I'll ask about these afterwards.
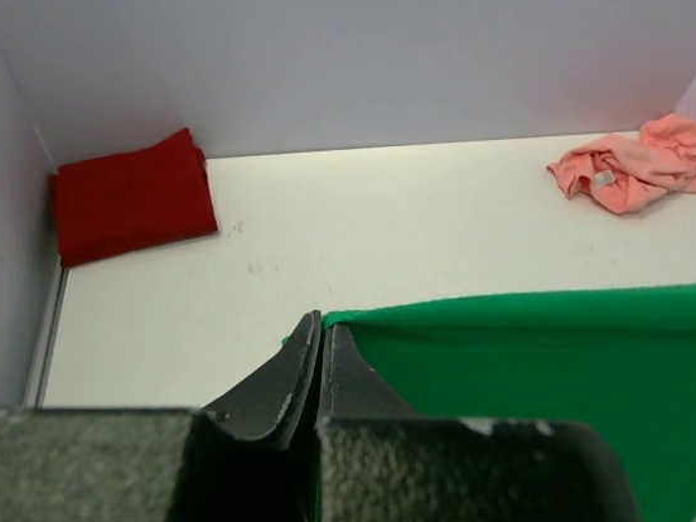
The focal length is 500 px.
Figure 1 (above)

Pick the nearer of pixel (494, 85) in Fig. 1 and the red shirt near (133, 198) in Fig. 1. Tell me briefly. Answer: Should be the red shirt near (133, 198) in Fig. 1.
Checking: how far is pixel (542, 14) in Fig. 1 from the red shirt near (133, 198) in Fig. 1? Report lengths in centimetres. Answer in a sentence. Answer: I get 71.6 cm.
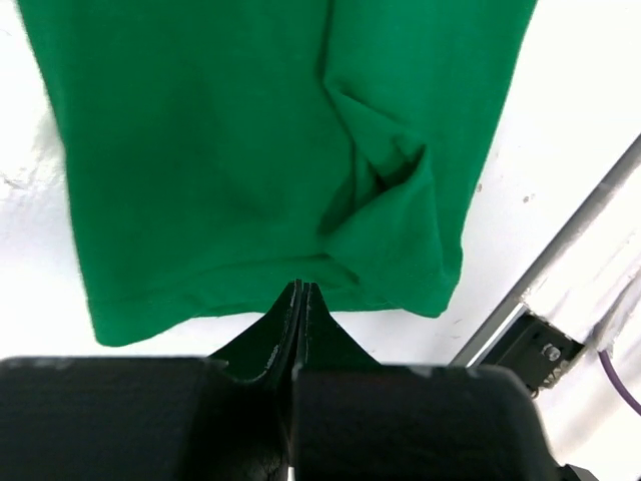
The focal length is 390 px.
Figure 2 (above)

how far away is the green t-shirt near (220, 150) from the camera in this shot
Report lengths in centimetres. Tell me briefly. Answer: Around 15.7 cm.
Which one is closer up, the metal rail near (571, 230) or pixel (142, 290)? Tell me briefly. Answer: Pixel (142, 290), I think.
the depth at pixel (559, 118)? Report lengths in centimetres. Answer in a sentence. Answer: The camera is 21.1 cm from pixel (559, 118).
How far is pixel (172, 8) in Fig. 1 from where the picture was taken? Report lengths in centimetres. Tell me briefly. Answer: 67.9 cm.
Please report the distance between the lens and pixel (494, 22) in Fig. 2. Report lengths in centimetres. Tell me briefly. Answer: 16.8 cm, roughly.
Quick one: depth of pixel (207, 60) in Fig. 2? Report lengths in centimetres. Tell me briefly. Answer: 14.0 cm from the camera.
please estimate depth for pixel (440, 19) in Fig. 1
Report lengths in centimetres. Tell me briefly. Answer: Somewhere near 76.8 cm.
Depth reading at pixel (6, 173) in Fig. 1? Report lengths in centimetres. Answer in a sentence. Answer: It's 65.7 cm away.
